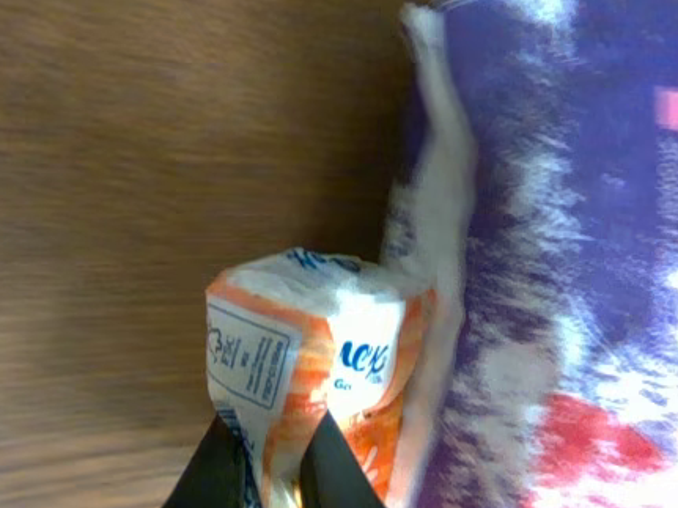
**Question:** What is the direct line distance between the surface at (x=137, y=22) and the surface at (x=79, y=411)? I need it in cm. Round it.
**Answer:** 9 centimeters

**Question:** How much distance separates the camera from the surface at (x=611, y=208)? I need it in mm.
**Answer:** 92 millimeters

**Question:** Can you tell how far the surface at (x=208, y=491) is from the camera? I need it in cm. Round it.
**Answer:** 6 centimeters

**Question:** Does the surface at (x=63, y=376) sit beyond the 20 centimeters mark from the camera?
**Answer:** no

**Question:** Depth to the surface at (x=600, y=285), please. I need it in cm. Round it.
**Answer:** 9 centimeters

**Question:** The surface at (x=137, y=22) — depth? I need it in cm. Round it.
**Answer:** 11 centimeters

